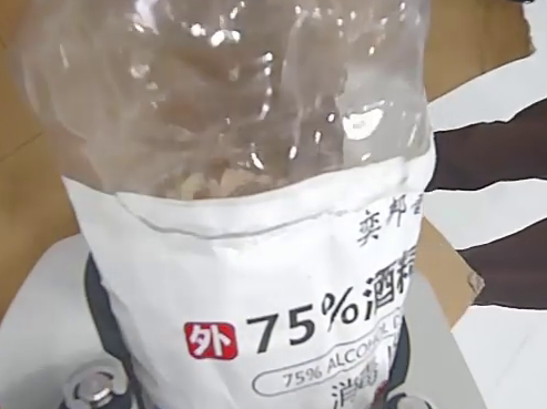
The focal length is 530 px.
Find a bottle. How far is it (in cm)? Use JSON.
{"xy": [240, 136], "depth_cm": 6.5}
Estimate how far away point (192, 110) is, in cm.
6.5
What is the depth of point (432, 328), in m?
0.112
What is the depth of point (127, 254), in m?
0.076
